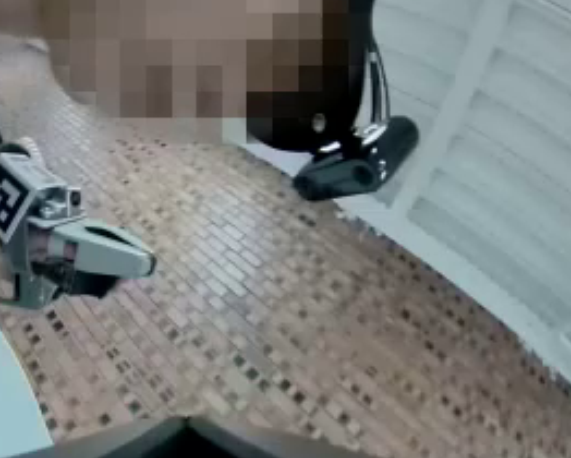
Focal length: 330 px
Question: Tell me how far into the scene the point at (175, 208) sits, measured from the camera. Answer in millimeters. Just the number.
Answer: 1676

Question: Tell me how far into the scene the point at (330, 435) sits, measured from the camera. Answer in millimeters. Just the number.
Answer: 1103

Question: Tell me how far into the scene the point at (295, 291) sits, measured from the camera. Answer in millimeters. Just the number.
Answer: 1478

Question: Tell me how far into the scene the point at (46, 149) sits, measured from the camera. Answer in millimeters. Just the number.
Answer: 1877

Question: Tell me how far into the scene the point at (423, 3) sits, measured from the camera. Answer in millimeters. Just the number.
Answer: 1410

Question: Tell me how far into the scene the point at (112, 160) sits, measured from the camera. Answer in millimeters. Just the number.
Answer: 1870

